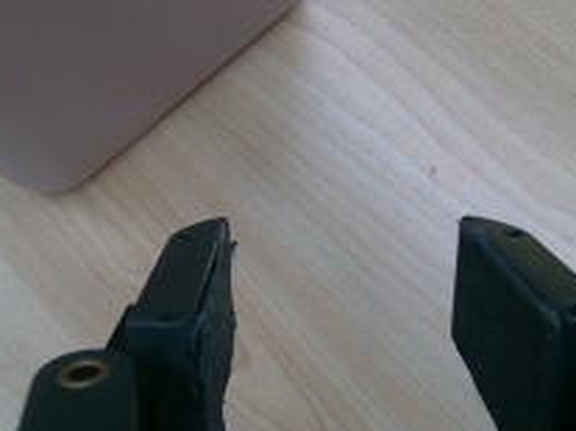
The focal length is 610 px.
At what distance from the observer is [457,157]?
239mm

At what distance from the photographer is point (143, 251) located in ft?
0.747

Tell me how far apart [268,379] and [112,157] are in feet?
0.336

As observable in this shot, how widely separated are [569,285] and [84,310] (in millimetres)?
184

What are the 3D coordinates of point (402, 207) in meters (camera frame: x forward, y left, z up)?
(0.233, -0.044, 0.003)

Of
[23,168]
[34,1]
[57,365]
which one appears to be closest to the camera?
[57,365]

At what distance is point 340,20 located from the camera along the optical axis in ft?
0.841

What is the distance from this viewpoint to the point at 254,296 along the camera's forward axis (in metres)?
0.223

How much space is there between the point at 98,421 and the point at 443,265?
0.602 ft

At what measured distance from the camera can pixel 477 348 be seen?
0.094m

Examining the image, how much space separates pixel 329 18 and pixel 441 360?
14.6cm

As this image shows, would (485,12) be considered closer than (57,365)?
No

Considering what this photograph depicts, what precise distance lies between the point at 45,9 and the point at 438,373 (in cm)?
16.9

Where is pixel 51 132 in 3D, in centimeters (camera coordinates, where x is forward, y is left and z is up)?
(19.1, 7.4, 2.6)

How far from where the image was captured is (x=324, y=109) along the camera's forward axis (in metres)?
0.244

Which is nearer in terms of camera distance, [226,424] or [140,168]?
[226,424]

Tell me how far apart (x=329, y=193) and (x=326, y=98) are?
0.040m

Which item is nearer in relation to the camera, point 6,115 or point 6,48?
point 6,48

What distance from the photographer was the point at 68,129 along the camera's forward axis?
0.643 feet

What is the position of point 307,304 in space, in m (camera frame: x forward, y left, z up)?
(0.222, -0.007, -0.033)

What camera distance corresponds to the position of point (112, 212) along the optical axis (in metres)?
0.232

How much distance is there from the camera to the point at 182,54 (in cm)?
21.4

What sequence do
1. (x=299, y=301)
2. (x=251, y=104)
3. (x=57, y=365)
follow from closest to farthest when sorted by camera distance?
(x=57, y=365)
(x=299, y=301)
(x=251, y=104)
